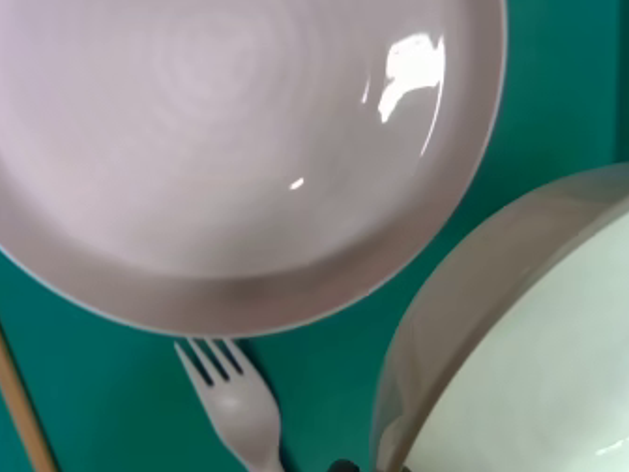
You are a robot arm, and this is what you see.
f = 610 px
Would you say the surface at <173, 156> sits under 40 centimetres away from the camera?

yep

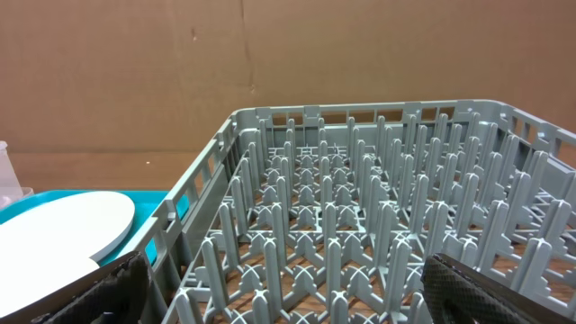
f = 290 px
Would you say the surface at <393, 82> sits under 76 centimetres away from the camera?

yep

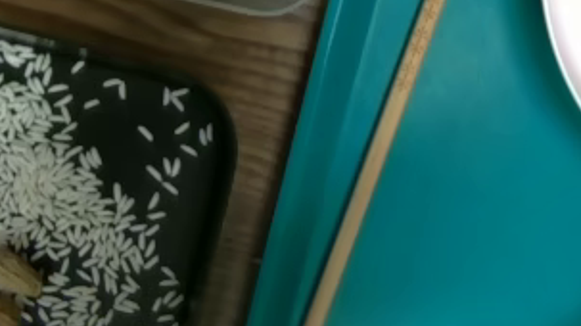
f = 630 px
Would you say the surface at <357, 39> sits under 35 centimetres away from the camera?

yep

